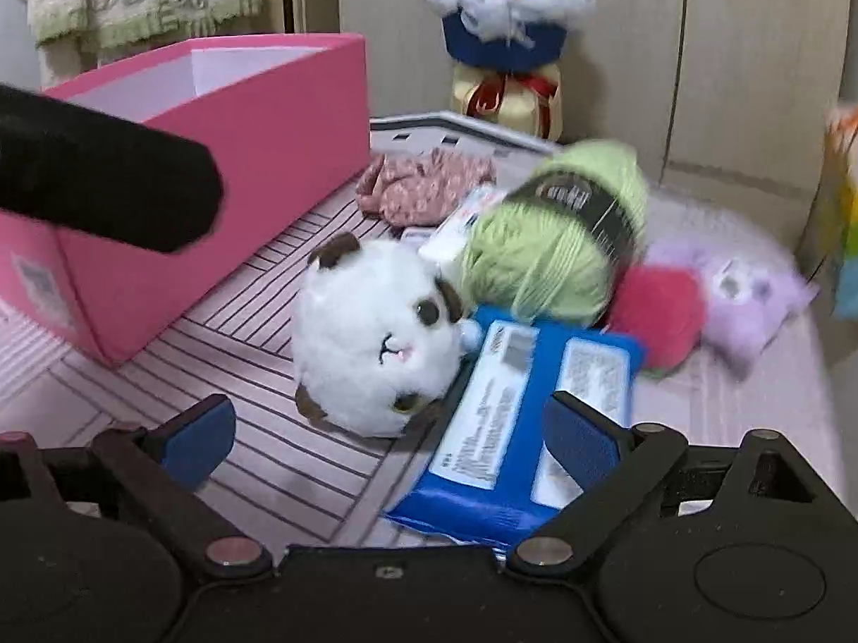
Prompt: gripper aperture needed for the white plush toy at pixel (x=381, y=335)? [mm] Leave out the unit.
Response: 66

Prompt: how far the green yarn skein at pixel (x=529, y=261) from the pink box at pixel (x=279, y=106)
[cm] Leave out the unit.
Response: 18.4

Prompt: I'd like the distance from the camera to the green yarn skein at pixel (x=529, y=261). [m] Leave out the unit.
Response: 0.238

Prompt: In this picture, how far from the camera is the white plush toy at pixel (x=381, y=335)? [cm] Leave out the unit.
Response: 18.3

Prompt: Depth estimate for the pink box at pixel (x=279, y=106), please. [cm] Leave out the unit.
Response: 31.3

